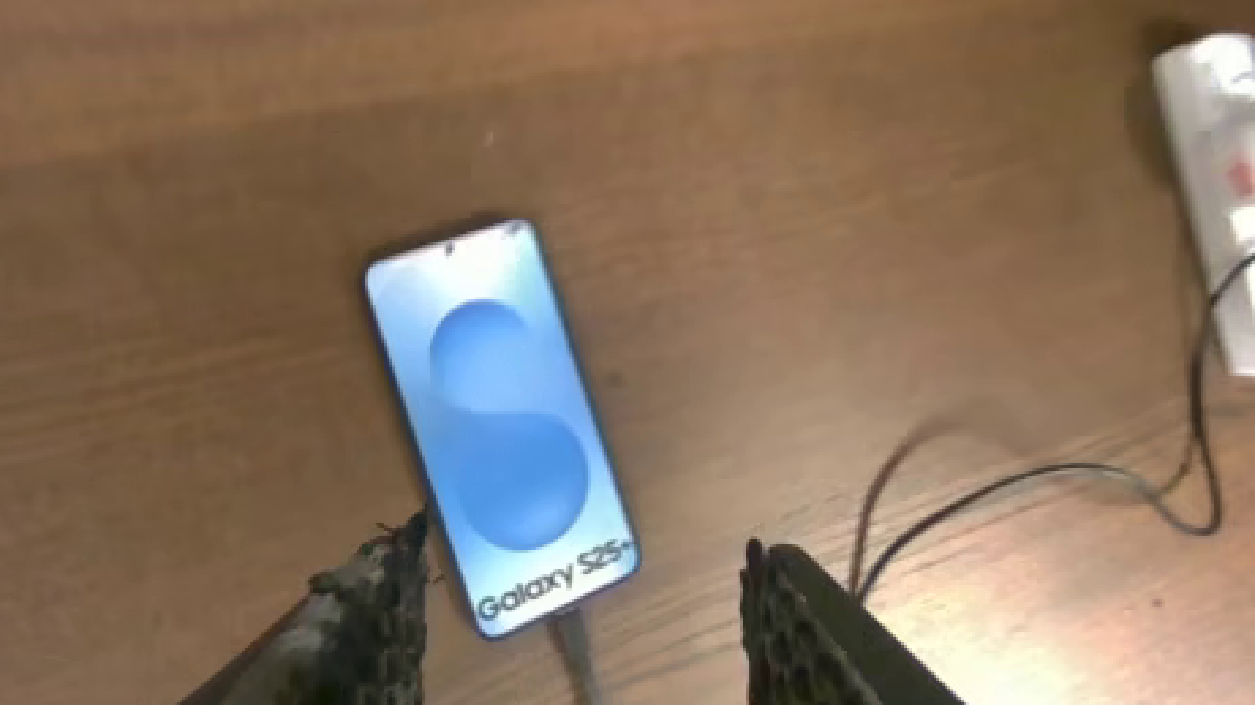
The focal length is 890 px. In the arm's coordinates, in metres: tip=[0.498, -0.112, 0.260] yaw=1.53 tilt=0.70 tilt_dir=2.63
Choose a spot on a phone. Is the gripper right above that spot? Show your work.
Phone: at (466, 303)
Going straight down, the gripper lands at: (351, 459)
Offset right in the picture: about 0.042 m
Offset up in the picture: about 0.062 m
Picture right, in the arm's axes = (cos(yaw), sin(yaw)) = (cos(1.53), sin(1.53)) = (0.041, 0.999)
Picture up, in the arm's axes = (-sin(yaw), cos(yaw)) = (-0.999, 0.041)
Move = offset right * picture right + offset up * picture up = 0.042 * (0.041, 0.999) + 0.062 * (-0.999, 0.041) = (-0.060, 0.045) m
New position = tip + move = (0.498, -0.112) + (-0.060, 0.045) = (0.438, -0.067) m
Distance to move = sqrt((-0.060)^2 + 0.045^2) = 0.075 m
Lined up (within 0.02 m)? 0.075 >= 0.02, so no
